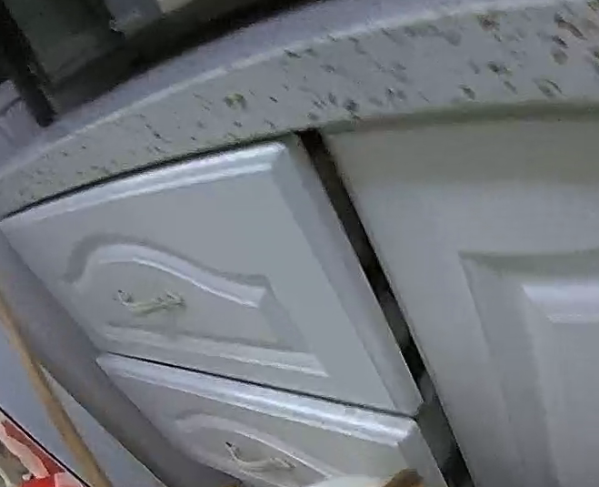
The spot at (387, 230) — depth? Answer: roughly 302 mm
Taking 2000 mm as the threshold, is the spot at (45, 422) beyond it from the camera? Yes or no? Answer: no
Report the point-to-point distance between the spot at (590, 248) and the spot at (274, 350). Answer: roughly 254 mm
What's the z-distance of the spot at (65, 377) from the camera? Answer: roughly 674 mm
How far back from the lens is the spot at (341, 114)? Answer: roughly 240 mm
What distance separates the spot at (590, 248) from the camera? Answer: roughly 231 mm
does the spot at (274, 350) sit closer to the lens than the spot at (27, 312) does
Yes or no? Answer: yes
